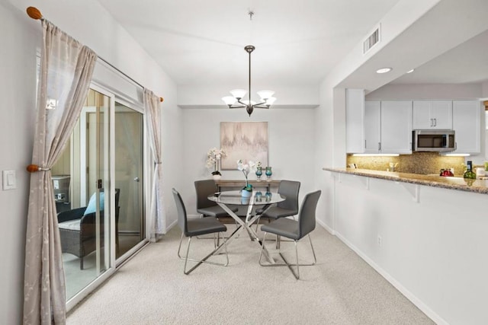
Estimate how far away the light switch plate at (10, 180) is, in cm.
149.4
